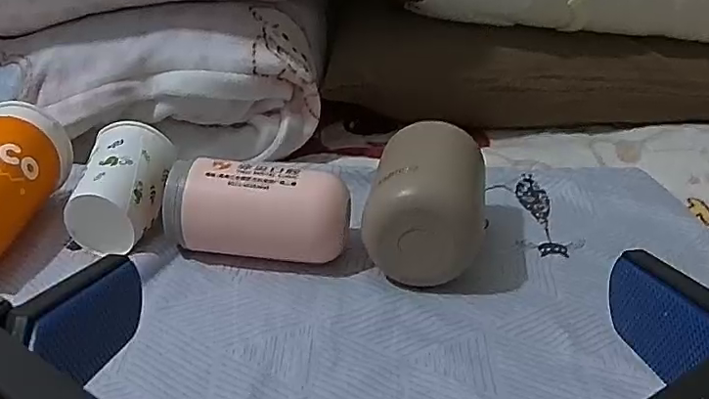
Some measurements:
If every pixel's x is replaced by image width minus x, does the taupe cup at pixel (422, 203) then sit to the left or right of the pink bottle-like cup at pixel (265, 208)? Answer: Left.
If the pink bottle-like cup at pixel (265, 208) and the taupe cup at pixel (422, 203) were packed into a tray keeping their left-to-right order from the photo, which end would the pink bottle-like cup at pixel (265, 208) go in, left or right? Answer: Left.
